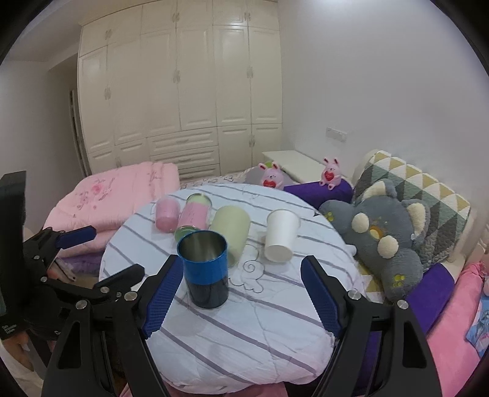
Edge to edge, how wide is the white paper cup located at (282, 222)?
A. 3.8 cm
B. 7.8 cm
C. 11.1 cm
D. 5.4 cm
D
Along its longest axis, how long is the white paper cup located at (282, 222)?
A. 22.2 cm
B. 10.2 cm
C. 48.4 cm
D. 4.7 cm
B
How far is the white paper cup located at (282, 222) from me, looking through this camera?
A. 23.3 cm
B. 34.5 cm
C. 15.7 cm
B
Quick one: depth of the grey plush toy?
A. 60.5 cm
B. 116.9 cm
A
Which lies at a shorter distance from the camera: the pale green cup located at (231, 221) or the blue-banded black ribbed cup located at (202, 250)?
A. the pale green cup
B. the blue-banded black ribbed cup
B
